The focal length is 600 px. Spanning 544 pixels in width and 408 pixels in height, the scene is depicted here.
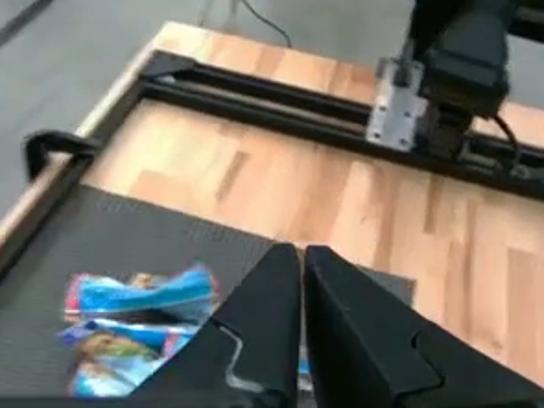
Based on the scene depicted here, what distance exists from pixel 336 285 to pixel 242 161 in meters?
0.591

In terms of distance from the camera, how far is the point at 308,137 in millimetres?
708

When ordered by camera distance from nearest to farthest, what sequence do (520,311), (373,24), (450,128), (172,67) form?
(520,311) < (450,128) < (172,67) < (373,24)

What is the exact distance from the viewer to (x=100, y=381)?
446 millimetres

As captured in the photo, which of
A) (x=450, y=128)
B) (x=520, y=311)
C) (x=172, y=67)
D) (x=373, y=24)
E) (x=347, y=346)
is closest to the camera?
(x=347, y=346)

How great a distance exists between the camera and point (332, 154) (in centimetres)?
69.8

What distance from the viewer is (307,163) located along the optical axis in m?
0.683

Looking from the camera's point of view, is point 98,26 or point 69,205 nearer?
point 69,205

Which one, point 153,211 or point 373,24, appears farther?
point 373,24

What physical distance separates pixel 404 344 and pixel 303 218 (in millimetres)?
555

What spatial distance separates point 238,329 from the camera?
7.3cm

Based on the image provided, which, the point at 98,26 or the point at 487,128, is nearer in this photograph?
the point at 487,128

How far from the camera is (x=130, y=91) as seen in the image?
714 millimetres

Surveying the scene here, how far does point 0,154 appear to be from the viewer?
177.7cm

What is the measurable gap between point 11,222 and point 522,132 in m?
0.612

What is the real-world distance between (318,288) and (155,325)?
427mm

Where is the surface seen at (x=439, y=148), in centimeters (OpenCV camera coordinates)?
(19.4, -6.5, 69.8)

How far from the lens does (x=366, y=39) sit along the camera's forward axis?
244.6 cm

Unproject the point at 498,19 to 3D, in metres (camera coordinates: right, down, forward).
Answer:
(0.220, -0.180, 0.579)

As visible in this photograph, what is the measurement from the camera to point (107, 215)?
60.0 cm

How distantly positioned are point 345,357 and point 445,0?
928 mm

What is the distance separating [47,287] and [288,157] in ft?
0.977

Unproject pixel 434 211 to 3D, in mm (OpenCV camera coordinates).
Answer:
(175, 7, 655)
